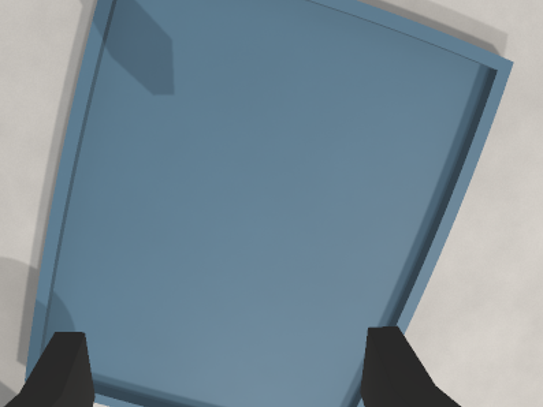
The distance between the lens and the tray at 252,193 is eleven inches.
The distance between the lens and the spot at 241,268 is eleven inches.
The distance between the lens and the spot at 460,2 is ten inches.
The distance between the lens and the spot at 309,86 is ten inches.
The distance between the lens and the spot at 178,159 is ten inches.
